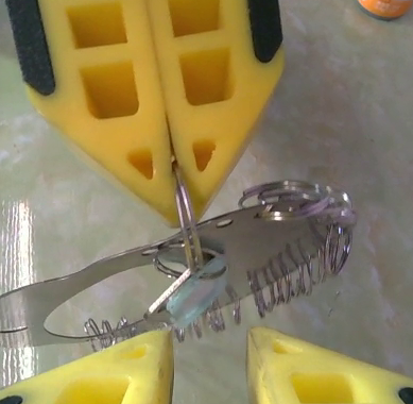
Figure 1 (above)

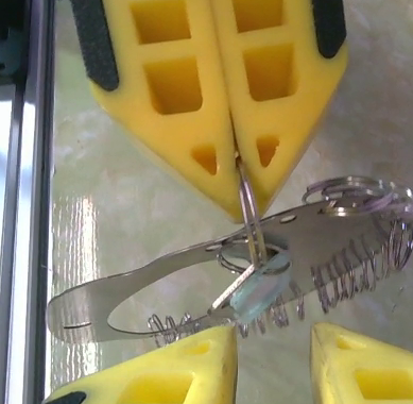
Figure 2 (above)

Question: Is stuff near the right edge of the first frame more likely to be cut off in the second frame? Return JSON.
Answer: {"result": "yes"}

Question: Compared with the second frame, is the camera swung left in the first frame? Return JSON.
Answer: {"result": "no"}

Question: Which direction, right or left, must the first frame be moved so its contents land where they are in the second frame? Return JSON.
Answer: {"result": "right"}

